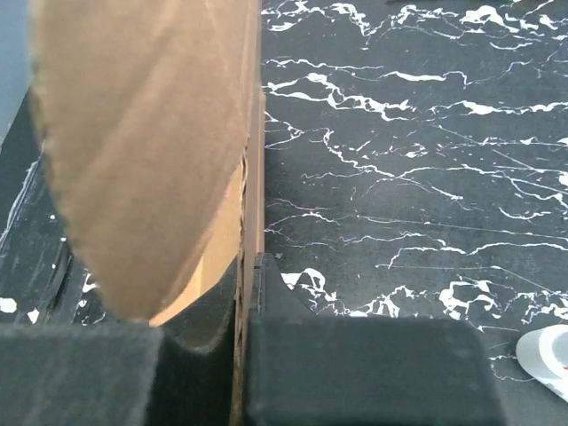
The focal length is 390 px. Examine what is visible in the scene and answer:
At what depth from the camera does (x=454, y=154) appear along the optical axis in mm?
359

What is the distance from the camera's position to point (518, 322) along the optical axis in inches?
11.69

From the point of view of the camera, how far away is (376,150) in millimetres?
369

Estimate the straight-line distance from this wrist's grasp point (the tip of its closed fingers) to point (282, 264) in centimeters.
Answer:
18.7

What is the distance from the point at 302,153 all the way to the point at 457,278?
0.581 feet

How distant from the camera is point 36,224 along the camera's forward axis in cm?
37.8

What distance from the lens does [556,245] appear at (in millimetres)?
317

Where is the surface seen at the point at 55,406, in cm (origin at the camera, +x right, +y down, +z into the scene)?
(-1.7, 1.5, 2.8)

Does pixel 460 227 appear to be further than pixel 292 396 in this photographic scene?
Yes

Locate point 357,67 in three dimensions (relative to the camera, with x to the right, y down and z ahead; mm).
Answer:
(78, -154, 412)

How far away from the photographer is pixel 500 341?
0.961 ft

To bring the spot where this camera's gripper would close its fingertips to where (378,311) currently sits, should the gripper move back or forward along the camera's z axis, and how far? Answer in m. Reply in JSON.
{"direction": "forward", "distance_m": 0.162}

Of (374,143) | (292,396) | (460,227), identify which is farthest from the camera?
(374,143)

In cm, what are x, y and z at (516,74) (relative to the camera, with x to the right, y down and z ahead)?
(23.1, -13.8, 38.8)

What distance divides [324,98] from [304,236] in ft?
0.50

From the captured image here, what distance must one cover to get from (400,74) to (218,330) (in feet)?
1.28

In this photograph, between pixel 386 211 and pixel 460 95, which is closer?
pixel 386 211

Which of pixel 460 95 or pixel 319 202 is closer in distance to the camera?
pixel 319 202

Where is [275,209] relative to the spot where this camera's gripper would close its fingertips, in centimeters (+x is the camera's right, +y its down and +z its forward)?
(0.4, -2.3, 20.7)

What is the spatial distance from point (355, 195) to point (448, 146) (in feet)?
0.33

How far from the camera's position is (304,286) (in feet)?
1.06

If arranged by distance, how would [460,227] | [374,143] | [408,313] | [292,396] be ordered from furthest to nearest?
[374,143] → [460,227] → [408,313] → [292,396]

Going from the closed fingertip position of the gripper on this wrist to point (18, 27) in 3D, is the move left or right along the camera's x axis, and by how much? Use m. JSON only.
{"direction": "left", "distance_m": 0.339}

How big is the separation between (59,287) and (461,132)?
40.5 cm

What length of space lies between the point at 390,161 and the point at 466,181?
6.9 cm

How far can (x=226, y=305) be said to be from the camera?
0.296 feet

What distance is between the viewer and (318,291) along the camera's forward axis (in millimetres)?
322
